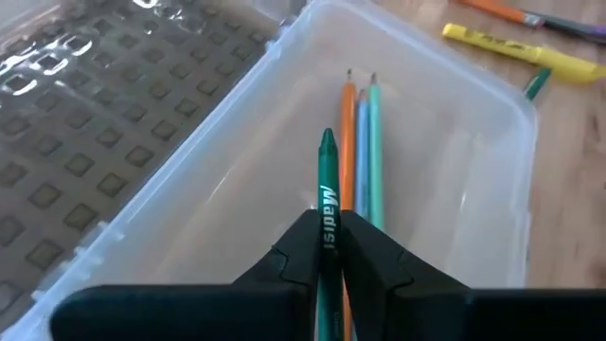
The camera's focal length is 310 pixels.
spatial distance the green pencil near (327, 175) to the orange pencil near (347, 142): 0.054 m.
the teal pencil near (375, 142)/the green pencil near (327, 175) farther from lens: The teal pencil.
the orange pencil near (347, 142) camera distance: 0.157 m.
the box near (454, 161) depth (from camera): 0.180 m.
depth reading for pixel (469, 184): 0.174 m.
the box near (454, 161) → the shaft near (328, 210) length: 0.115 m.
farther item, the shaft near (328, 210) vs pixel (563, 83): Pixel (563, 83).
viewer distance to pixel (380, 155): 0.156 m.
